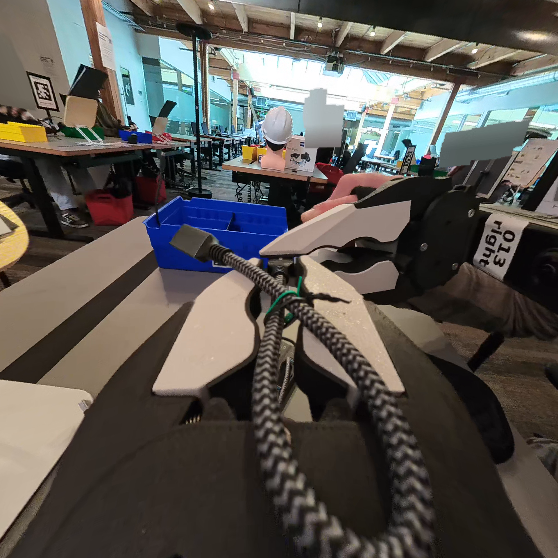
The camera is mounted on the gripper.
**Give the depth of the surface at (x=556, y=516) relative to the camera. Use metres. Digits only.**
0.220

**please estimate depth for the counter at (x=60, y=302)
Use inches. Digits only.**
14.8

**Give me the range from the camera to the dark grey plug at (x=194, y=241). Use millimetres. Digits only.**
125

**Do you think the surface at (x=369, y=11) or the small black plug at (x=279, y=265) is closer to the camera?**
small black plug at (x=279, y=265)

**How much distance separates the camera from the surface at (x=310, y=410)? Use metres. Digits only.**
0.277

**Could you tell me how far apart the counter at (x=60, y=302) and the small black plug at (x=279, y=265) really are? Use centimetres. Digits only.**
42.5

